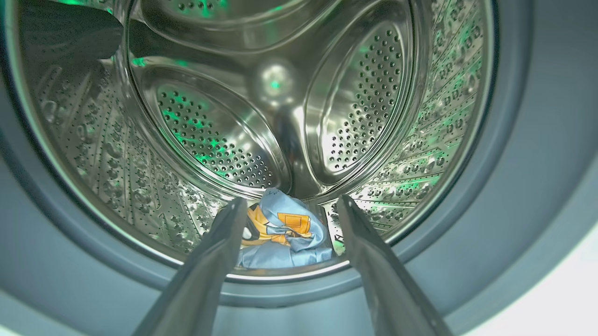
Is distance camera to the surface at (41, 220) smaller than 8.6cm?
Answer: No
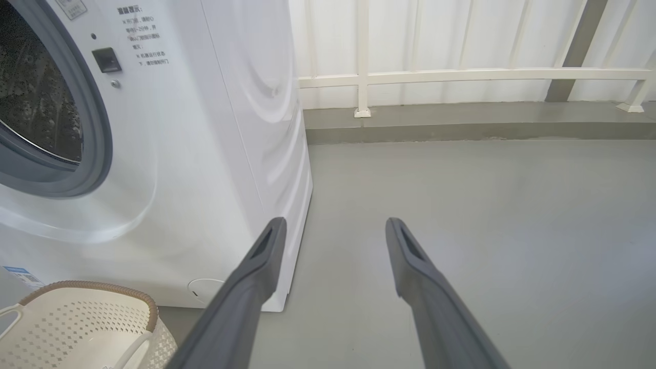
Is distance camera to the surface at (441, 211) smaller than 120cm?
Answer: Yes
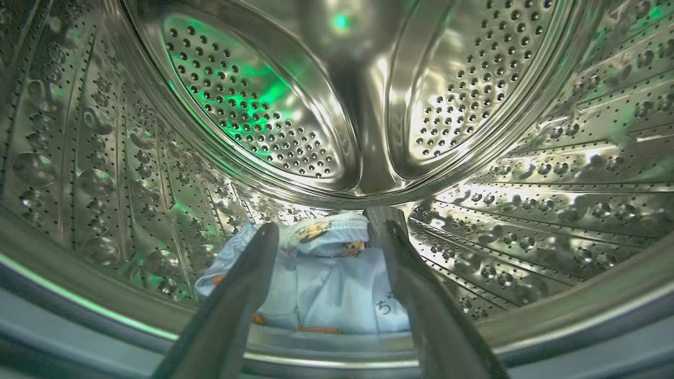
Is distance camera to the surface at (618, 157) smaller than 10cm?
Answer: No
